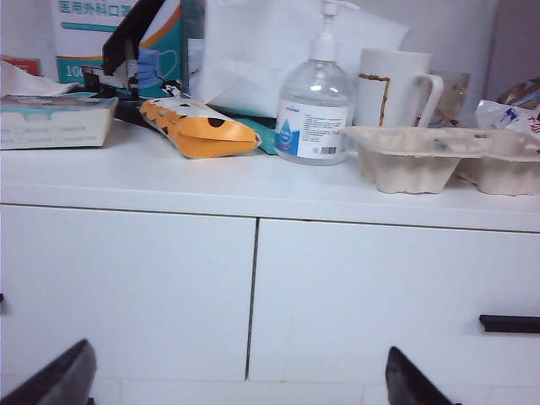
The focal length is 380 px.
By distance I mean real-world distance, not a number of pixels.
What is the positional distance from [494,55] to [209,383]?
3.287 feet

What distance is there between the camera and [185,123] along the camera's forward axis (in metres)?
0.380

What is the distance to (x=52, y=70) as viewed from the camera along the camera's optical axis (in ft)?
2.455

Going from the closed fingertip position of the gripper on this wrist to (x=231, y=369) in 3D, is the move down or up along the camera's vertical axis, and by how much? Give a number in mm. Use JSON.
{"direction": "down", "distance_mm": 132}

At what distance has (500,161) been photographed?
35.4cm

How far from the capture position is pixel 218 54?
48.2 centimetres

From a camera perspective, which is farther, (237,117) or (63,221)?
(237,117)

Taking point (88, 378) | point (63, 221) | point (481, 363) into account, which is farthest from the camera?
point (481, 363)

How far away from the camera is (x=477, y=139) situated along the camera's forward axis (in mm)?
402

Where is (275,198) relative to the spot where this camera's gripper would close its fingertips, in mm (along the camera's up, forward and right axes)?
(39, 227, 9)

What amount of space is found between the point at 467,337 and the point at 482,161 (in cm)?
17.4

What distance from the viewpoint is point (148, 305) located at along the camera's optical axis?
0.354 metres

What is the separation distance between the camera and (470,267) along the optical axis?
13.94 inches

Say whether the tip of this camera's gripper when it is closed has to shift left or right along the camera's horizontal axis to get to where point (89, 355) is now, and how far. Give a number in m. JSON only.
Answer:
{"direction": "left", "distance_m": 0.034}

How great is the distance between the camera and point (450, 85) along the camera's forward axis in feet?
2.437

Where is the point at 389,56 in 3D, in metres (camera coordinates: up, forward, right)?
(0.165, 0.439, 0.130)

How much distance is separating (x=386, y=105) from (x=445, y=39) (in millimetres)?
627

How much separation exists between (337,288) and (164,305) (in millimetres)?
159

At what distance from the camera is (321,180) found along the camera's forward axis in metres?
0.374

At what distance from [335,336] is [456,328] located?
11.9 centimetres

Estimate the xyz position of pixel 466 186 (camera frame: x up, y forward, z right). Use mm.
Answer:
(14, 390, 193)

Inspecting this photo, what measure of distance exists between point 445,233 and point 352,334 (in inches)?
5.19

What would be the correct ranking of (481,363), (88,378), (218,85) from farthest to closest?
(218,85) → (481,363) → (88,378)

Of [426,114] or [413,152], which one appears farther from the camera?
[426,114]

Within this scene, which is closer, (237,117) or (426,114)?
(426,114)

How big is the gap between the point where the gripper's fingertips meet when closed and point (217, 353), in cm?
31.0

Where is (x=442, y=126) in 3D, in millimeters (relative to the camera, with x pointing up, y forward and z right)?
(130, 666, 290)
